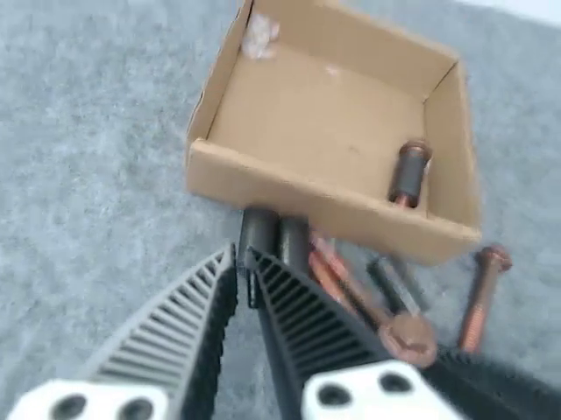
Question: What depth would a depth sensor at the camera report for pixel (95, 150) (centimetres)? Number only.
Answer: 21.4

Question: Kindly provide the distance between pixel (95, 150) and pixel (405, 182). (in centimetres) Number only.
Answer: 17.8

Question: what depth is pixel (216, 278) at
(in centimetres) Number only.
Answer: 10.8

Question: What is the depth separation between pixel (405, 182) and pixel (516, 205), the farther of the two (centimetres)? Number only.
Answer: 4.0

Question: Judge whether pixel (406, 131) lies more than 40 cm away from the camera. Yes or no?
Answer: No.

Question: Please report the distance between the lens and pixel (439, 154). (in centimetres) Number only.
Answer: 26.9

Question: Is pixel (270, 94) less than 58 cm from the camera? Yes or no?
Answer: Yes.

